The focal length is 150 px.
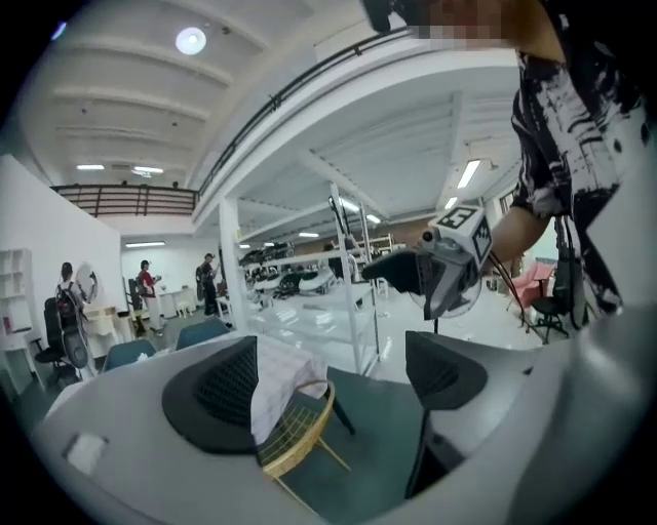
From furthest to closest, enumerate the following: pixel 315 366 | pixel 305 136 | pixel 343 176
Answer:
pixel 343 176, pixel 305 136, pixel 315 366

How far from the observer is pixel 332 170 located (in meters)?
2.45

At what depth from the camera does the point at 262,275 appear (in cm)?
227.0

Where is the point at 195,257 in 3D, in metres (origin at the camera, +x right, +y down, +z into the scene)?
(-4.376, -0.121, 4.122)

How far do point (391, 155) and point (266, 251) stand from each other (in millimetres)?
2489

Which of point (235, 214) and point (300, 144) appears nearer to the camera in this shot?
point (300, 144)

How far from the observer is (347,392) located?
1027 millimetres

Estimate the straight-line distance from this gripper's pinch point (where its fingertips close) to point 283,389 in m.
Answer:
0.51

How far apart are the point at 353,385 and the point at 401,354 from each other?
107.7 centimetres

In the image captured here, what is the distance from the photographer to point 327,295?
1574mm

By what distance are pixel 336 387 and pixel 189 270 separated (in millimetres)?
5400

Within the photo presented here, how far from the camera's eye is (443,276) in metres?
0.16

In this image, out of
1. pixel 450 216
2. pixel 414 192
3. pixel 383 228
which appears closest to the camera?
pixel 450 216

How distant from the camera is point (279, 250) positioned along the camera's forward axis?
195.1 cm

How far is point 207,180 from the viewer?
3215 millimetres

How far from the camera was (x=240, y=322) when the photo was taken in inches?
94.15

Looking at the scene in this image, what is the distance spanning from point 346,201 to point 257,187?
6.018 feet

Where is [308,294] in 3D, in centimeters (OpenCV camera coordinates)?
(-23.0, 35.0, 160.3)

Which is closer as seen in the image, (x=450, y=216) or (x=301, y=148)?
(x=450, y=216)

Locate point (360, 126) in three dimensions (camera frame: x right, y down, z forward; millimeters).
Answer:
(378, -1685, 1556)

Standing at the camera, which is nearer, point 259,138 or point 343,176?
point 259,138

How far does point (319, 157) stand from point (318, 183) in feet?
2.38

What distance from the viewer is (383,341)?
2.19m

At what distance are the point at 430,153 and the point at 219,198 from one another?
3821 mm

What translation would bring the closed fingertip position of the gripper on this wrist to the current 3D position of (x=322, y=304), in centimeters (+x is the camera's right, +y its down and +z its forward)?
(-7.8, 34.3, 130.7)

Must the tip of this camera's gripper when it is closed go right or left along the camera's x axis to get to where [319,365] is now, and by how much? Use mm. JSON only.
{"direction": "left", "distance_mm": 56}

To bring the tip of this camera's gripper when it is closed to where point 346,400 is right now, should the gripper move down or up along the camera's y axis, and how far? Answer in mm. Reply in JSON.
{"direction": "down", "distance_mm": 1008}
